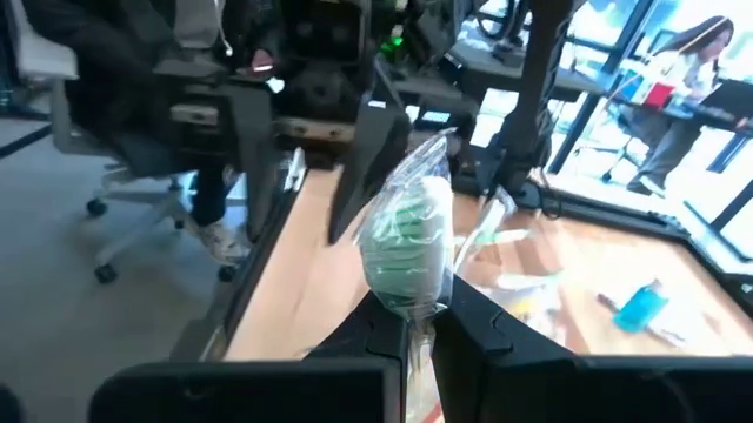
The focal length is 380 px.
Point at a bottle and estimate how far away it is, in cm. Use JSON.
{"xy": [650, 300], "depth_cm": 47.0}
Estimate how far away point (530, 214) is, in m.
0.69
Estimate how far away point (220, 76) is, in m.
0.21
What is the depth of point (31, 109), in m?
2.05
